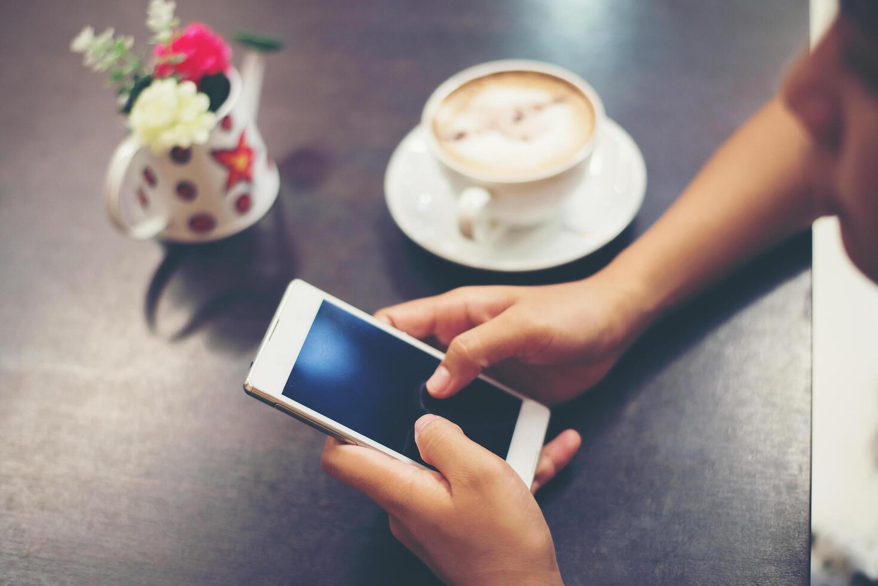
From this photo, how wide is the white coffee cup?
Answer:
0.099 m.
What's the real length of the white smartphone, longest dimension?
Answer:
0.138 m.
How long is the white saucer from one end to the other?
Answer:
0.143 m.
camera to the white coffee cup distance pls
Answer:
0.444 m.
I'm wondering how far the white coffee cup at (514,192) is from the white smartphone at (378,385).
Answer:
0.126 m.
